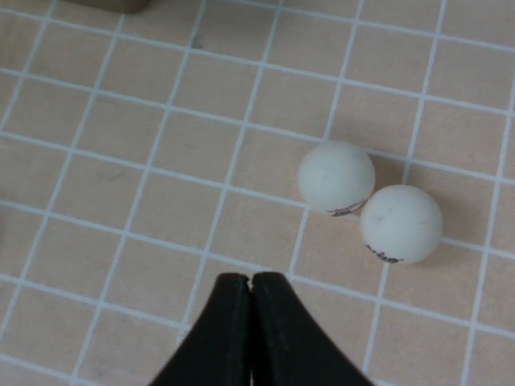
**Question:** What's the minimum gripper opening that fits around the table tennis ball @ (400, 213)? Tell me briefly.
**Answer:** About 38 millimetres, judging by the image.

**Question:** Could you estimate how far the table tennis ball @ (400, 213) is from the camera? Tell me briefly.
**Answer:** Roughly 280 millimetres.

